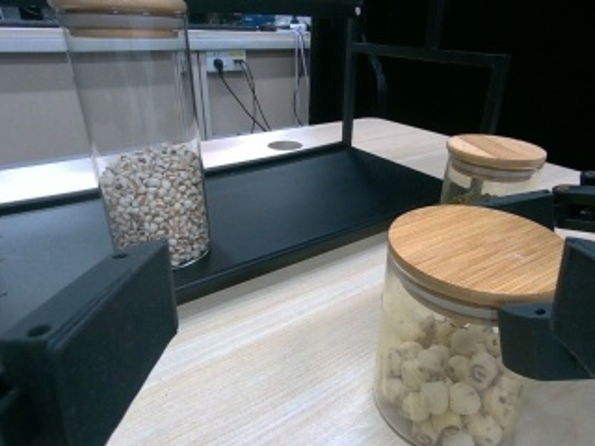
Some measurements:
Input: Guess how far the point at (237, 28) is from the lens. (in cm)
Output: 206.4 centimeters
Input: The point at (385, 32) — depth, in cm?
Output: 134.3 centimeters
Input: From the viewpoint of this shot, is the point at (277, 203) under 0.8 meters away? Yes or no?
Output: yes
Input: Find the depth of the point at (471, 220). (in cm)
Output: 16.2 centimeters
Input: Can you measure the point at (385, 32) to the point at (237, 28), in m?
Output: 0.997 meters
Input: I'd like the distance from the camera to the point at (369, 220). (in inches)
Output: 13.3 inches
